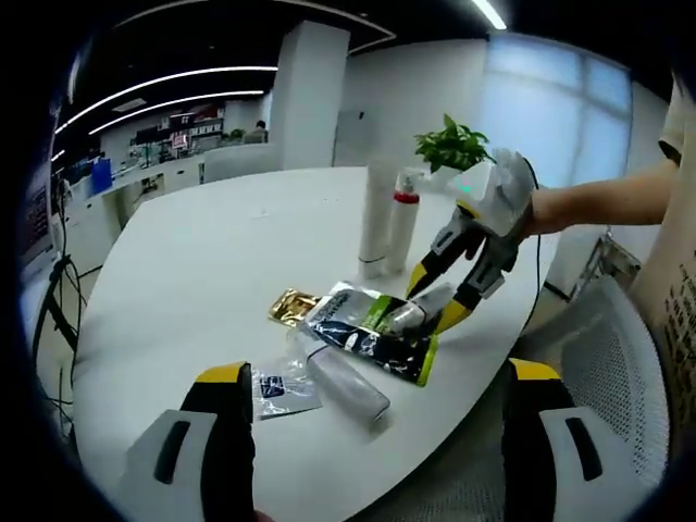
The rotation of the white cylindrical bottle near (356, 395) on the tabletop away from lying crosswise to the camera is 51°.
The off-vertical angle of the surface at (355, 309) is 89°.
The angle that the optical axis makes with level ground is 32°.
